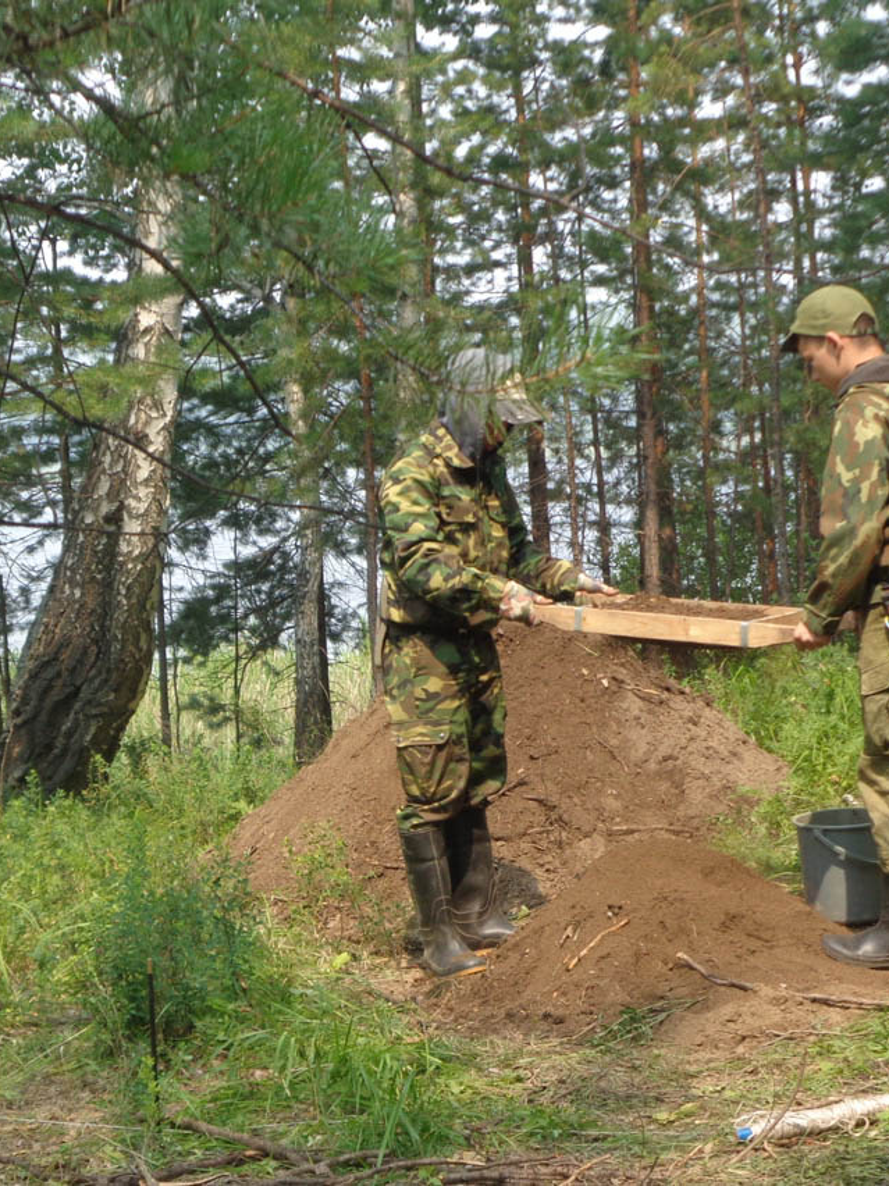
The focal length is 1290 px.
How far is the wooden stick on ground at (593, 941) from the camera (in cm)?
477.0
